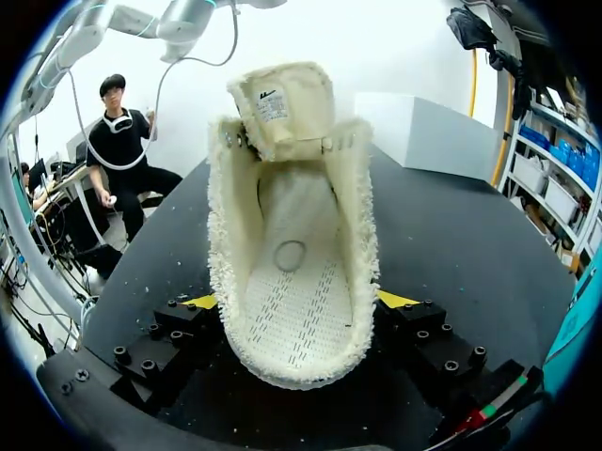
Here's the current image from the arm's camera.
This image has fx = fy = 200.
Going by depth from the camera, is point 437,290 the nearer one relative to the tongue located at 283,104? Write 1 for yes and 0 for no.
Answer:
1
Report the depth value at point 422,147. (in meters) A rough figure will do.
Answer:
Approximately 0.31m.
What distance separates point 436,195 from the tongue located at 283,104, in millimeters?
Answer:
That's roughly 249mm.
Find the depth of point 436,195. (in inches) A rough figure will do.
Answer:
Roughly 10in.
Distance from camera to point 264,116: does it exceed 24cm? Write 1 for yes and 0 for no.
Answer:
0
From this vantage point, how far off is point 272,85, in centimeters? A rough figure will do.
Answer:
Point 272,85 sits about 13cm away.
